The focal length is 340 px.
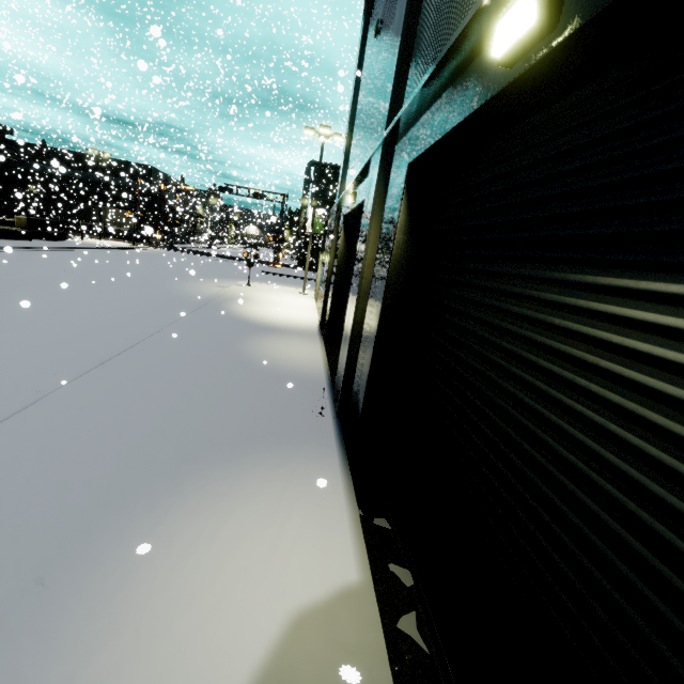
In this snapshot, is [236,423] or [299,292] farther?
[299,292]

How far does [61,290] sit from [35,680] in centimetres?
1625

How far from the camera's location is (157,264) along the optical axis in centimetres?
2898

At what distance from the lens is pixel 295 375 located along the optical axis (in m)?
8.45

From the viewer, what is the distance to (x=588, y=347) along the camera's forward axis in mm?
1855

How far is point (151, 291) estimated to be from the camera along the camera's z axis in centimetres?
1733

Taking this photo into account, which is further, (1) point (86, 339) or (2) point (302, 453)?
(1) point (86, 339)

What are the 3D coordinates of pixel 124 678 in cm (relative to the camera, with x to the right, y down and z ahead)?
(-151, 233, 237)

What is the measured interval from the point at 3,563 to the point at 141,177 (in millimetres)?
59682

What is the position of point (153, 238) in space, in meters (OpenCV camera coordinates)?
(-29.78, -16.28, 54.00)

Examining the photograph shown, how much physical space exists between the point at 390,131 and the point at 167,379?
613 centimetres

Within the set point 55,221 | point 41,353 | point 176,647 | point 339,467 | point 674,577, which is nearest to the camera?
point 674,577

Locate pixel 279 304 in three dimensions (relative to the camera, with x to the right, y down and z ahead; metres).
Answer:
(-3.30, -2.01, 18.08)

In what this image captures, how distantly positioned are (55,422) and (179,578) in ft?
11.6

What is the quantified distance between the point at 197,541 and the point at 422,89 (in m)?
5.25

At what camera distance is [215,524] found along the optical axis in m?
3.75

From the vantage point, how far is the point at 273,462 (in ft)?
16.3

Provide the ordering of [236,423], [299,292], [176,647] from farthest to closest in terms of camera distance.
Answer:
[299,292] > [236,423] > [176,647]

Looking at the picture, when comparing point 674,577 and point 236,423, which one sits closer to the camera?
point 674,577

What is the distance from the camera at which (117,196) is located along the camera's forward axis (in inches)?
1924

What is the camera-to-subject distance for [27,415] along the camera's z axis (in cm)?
514

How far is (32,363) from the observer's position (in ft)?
24.3

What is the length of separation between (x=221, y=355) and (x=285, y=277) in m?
28.2
